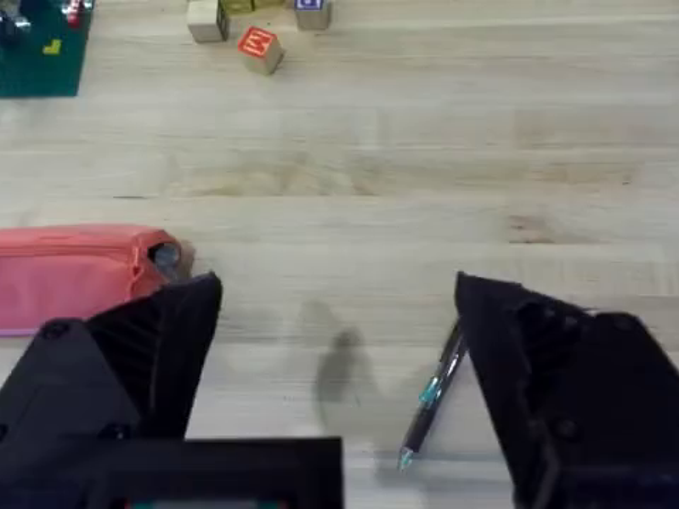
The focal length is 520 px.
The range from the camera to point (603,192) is 46 centimetres.
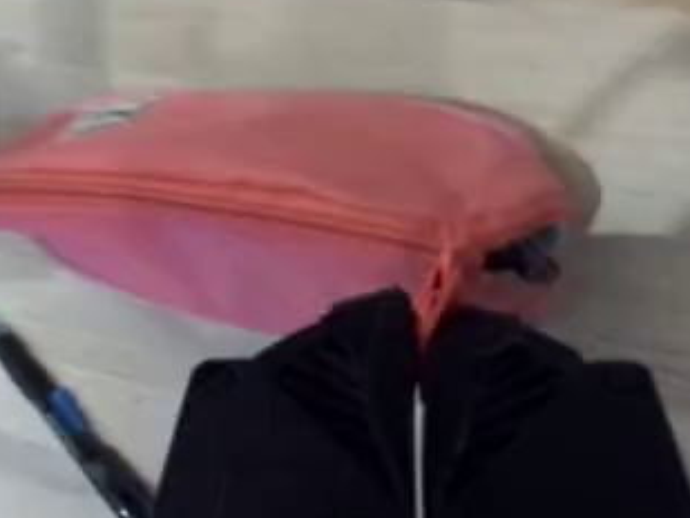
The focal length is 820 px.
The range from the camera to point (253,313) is 29 centimetres.
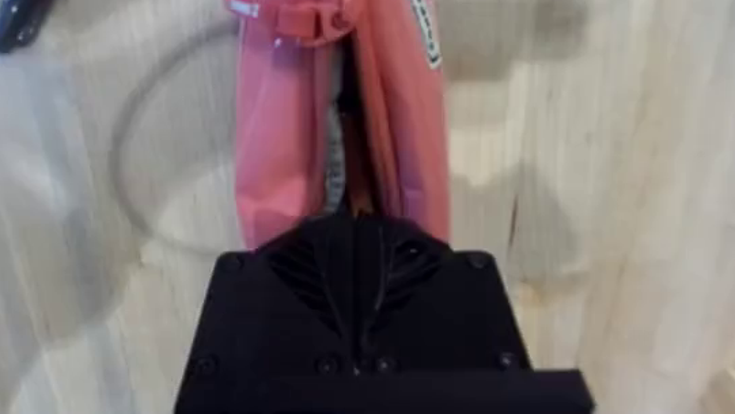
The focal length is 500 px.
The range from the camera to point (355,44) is 18 centimetres.
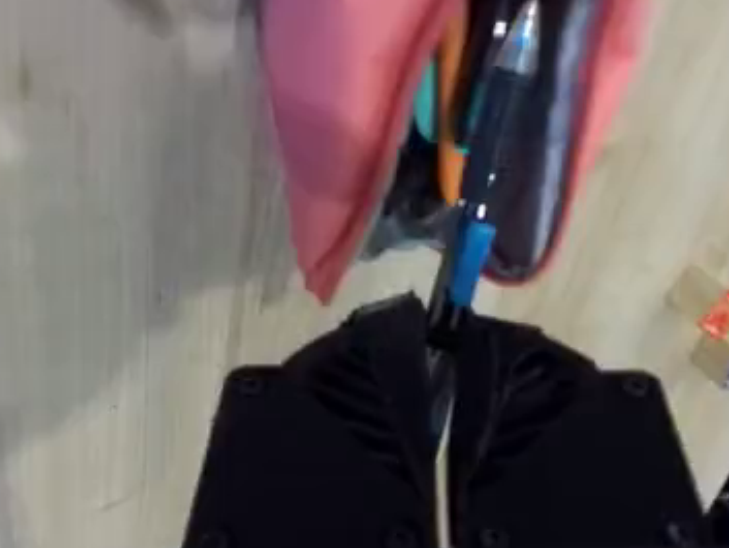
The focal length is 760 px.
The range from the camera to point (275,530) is 12 centimetres.
